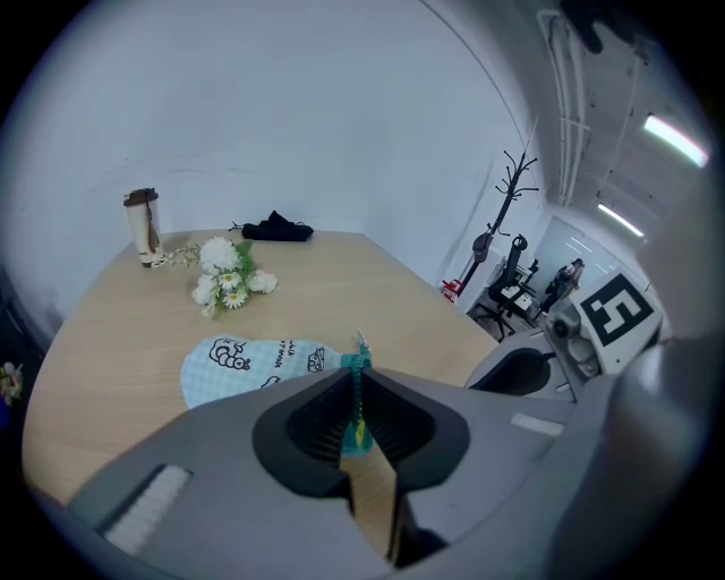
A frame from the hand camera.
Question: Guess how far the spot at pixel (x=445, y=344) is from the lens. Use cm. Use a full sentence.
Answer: In this image, the depth of the spot at pixel (x=445, y=344) is roughly 33.6 cm.

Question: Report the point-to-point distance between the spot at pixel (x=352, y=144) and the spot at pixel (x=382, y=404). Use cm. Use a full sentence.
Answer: The 3D distance between the spot at pixel (x=352, y=144) and the spot at pixel (x=382, y=404) comes to 83.8 cm.

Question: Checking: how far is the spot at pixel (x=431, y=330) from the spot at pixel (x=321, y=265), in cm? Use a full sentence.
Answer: Measured point to point, the spot at pixel (x=431, y=330) and the spot at pixel (x=321, y=265) are 33.6 cm apart.

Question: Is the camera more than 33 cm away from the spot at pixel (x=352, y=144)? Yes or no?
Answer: Yes.

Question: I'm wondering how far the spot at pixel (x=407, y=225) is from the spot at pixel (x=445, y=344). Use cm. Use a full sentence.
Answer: Taking depth into account, the spot at pixel (x=445, y=344) and the spot at pixel (x=407, y=225) are 85.6 cm apart.

